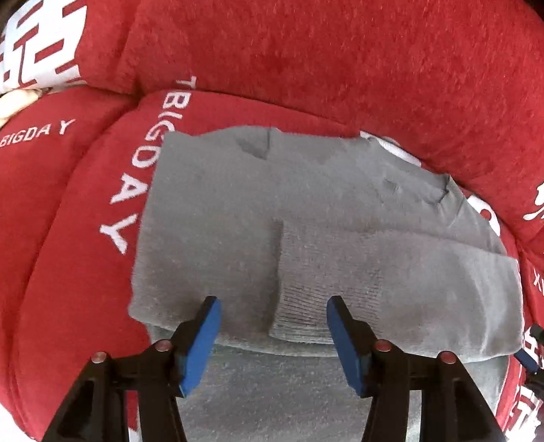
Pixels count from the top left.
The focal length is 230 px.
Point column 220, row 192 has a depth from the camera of 164 millimeters.
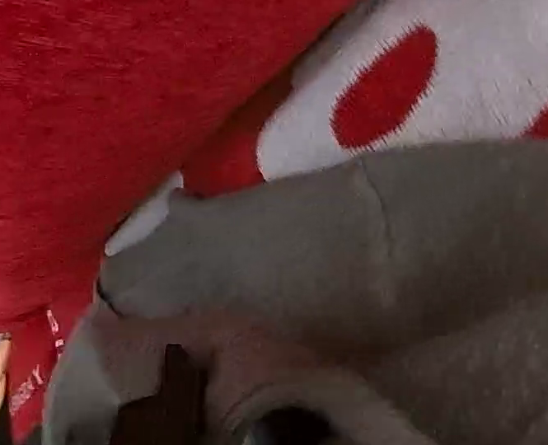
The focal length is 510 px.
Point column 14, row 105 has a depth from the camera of 129 millimeters.
